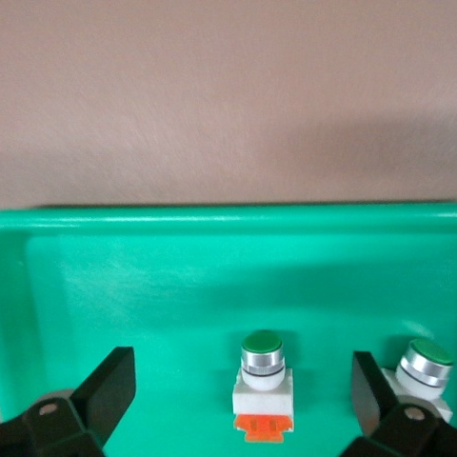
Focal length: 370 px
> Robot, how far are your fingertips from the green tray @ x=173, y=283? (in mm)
101
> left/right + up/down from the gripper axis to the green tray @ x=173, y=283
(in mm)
52 left; 21 up
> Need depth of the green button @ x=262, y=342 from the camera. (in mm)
235
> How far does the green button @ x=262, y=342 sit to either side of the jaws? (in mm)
7 right
